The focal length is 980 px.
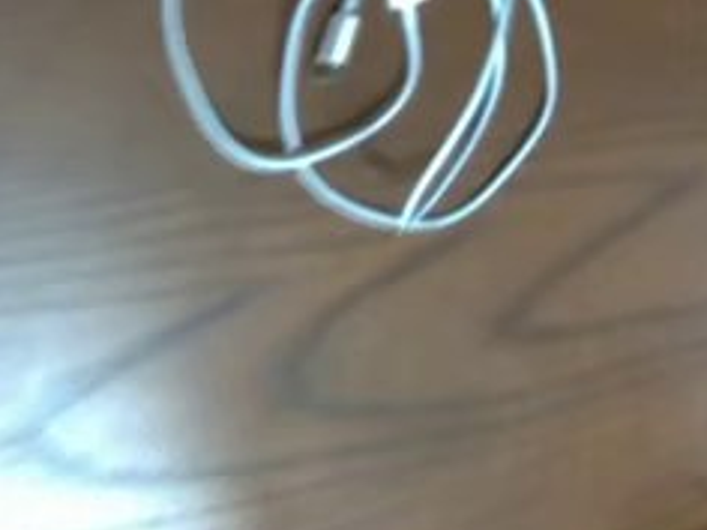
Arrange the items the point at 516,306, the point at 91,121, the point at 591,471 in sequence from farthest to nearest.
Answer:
the point at 591,471 > the point at 516,306 > the point at 91,121

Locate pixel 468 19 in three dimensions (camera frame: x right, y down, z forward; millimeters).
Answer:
(41, -88, 350)

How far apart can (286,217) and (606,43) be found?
0.470 feet

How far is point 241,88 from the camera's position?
1.054 ft

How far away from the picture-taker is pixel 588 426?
0.436 meters

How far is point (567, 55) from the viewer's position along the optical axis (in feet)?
1.224

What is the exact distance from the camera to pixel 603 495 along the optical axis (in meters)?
0.453

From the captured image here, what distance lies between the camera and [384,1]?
0.335 m

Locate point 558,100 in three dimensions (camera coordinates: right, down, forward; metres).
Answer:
(0.078, -0.063, 0.377)

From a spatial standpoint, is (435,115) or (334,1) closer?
(334,1)

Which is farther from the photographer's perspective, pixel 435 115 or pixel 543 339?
pixel 543 339

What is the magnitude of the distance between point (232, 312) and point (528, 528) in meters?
0.183

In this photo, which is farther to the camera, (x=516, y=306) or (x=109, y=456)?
(x=516, y=306)

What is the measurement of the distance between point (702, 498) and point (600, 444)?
79 millimetres

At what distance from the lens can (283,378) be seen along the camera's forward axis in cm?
36.2

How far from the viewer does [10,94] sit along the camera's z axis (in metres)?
0.290

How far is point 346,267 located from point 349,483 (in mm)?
91

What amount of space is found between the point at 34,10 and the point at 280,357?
0.489ft

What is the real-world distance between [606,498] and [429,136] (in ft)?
0.662

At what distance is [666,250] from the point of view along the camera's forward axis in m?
0.424

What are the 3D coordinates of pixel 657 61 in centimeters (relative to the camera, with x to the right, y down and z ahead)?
(12.0, -8.1, 39.2)

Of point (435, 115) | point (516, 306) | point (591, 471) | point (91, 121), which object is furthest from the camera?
point (591, 471)

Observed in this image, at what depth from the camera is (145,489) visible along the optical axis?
0.351 meters
